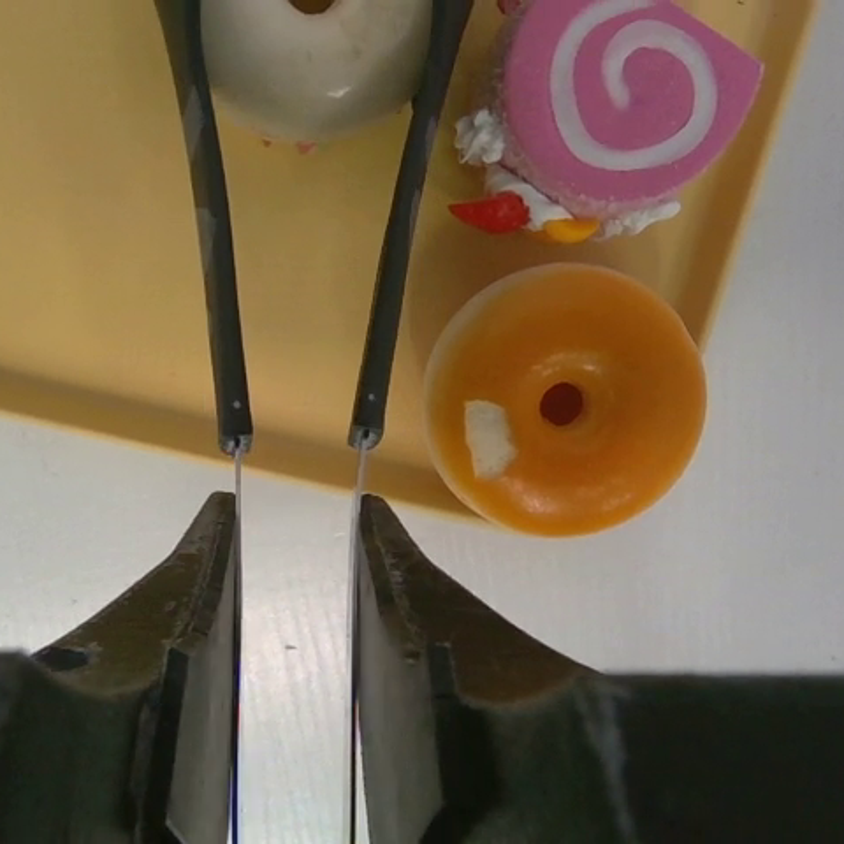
the orange-topped donut at pixel [565, 391] - width (millimeters): 68
the orange-yellow tray depth estimate (millimeters): 204
camera range to the orange-topped donut at pixel [565, 391] (millimeters): 190
